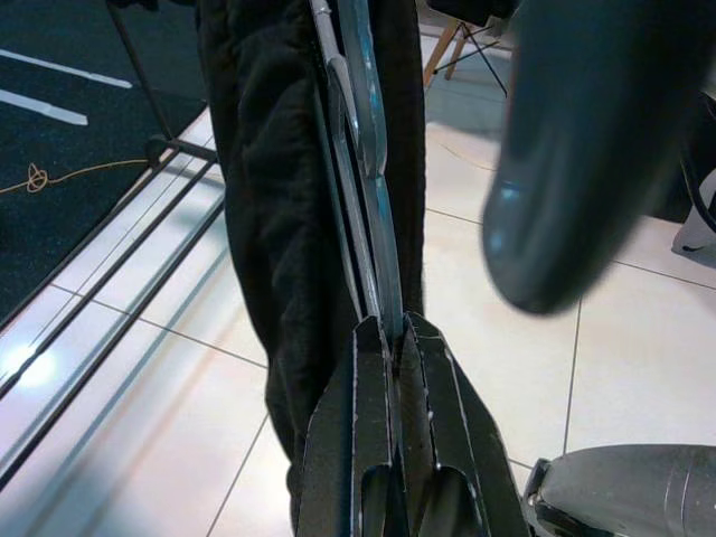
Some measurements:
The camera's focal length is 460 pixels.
Can you tell how far the point at <564, 239> is from the camera?
104 millimeters
quick q: the point at <437, 450> under 30 millimeters from the cam?
no
Depth reading at the point at <109, 275>?
1029 millimeters
How far apart, point to point, are the point at <109, 275> and the point at <220, 332>?
294 millimeters
Which is closest to the camera between the point at <509, 491> and the point at <132, 407>?
the point at <509, 491>
Could you estimate how far the point at <220, 332> is from the camera?
1002 millimeters
From the point at <564, 239>, how far is the point at <132, 407>?
974 millimeters
Please tell me the depth of the point at <565, 342> as seen from the camera.
1035 millimeters
